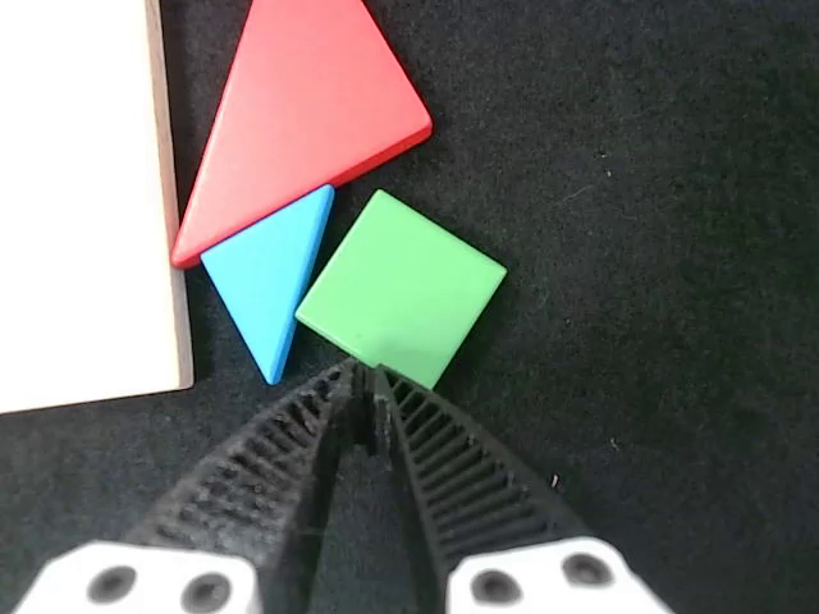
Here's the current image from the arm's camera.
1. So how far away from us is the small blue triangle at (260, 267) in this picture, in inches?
About 5.1 inches from the camera.
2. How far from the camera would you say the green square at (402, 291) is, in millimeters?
128 millimeters.
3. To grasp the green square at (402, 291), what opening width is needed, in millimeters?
Looks like 34 millimeters.
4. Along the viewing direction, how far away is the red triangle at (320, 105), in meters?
The camera is 0.133 meters from the red triangle at (320, 105).
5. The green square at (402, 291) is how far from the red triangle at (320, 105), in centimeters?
They're about 4.7 centimeters apart.
